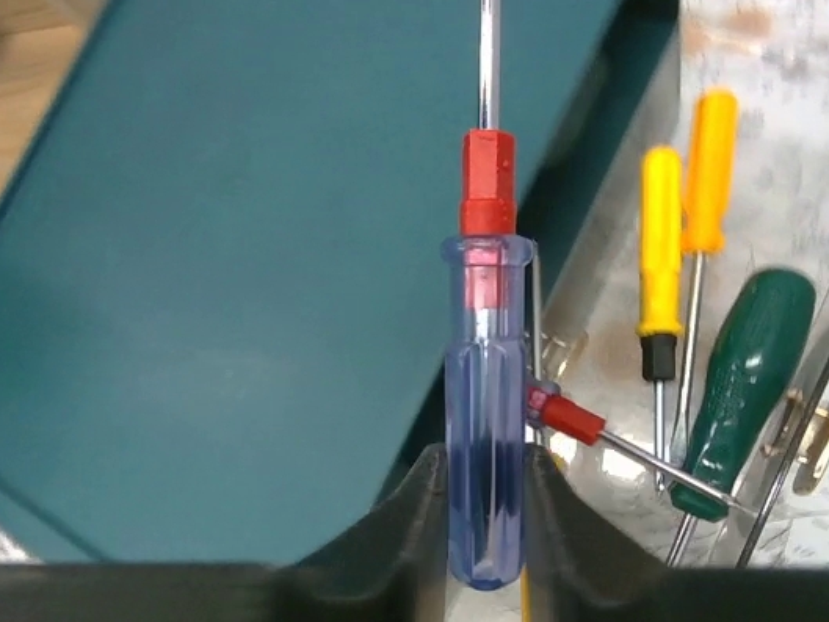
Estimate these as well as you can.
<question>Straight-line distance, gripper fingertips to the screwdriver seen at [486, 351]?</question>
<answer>The distance separating the screwdriver seen at [486, 351] from the fingertips is 0.033 m.</answer>
